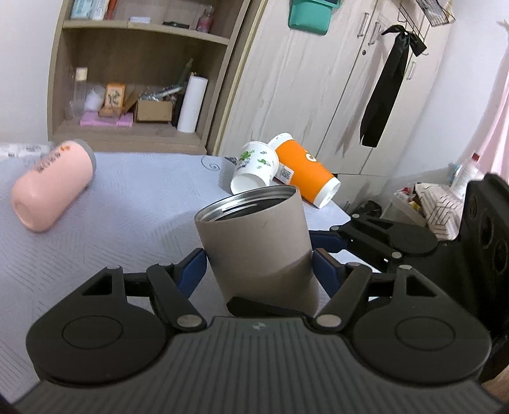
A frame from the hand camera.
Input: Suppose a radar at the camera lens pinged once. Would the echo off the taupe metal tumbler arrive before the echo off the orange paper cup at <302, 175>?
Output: yes
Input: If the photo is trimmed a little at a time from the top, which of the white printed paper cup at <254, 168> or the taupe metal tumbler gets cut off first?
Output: the white printed paper cup
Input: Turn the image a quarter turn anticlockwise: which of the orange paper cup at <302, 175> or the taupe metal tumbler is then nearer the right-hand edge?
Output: the taupe metal tumbler
